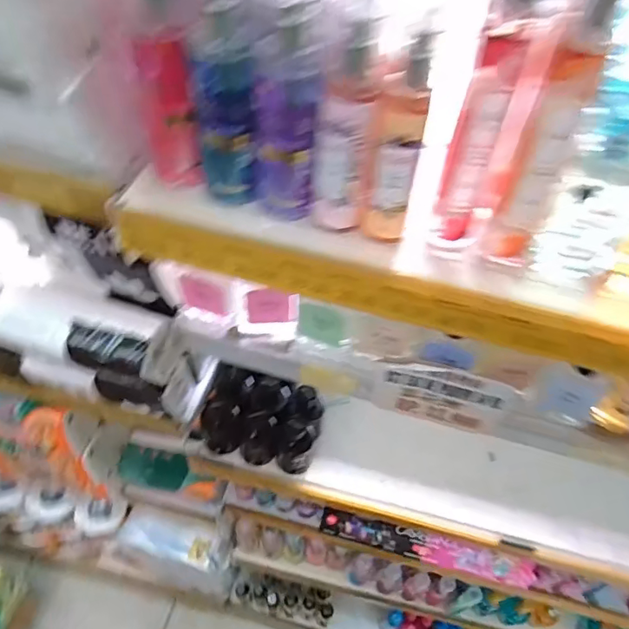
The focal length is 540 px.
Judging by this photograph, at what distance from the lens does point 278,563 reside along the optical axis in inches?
43.09

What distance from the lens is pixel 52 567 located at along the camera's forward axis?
1.29 meters

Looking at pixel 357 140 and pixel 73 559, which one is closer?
pixel 357 140

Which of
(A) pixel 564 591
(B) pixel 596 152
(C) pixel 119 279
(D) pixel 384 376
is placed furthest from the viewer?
(A) pixel 564 591

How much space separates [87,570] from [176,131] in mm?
1268

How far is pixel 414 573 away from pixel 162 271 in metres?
0.74

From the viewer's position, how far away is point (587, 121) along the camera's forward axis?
0.35 metres

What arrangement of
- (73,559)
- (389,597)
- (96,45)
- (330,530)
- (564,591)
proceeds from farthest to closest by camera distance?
(73,559), (389,597), (564,591), (330,530), (96,45)

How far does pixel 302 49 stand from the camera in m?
0.35

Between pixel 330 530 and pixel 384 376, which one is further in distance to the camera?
pixel 330 530

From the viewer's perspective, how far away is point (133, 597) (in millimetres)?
1312

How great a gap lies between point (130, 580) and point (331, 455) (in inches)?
32.19

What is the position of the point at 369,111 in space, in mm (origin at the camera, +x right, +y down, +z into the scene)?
(35, -127, 360)

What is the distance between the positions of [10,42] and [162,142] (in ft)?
0.36

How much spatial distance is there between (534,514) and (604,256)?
47.8 cm

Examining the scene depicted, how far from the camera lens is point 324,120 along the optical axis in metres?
0.37

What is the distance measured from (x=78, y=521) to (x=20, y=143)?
34.52 inches

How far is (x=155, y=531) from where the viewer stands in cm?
103.2

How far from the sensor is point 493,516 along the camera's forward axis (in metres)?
0.76

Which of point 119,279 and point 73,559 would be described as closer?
point 119,279

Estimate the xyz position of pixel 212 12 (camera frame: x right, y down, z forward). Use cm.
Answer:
(-6.0, -17.7, 34.7)

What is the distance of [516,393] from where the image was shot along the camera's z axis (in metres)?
0.55

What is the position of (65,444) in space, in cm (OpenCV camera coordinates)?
(-36.6, 19.4, 79.6)
